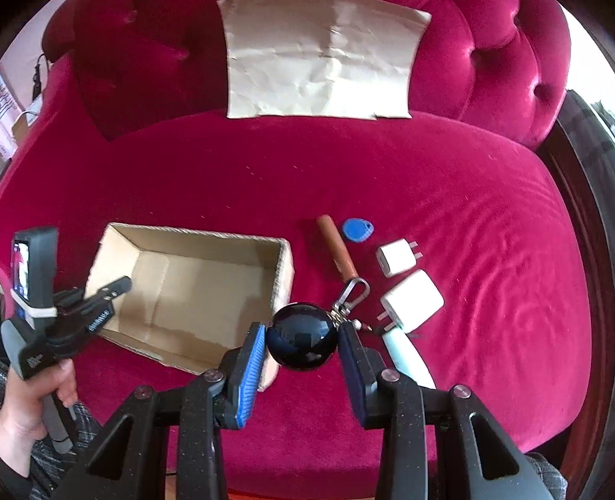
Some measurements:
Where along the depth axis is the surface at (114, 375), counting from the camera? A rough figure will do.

8 inches

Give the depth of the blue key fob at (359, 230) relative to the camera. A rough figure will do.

10 inches

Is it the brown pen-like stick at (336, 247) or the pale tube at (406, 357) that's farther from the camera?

the brown pen-like stick

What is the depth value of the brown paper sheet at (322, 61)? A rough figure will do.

12 inches

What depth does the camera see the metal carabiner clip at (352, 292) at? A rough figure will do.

10 inches

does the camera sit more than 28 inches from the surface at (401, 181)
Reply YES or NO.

NO

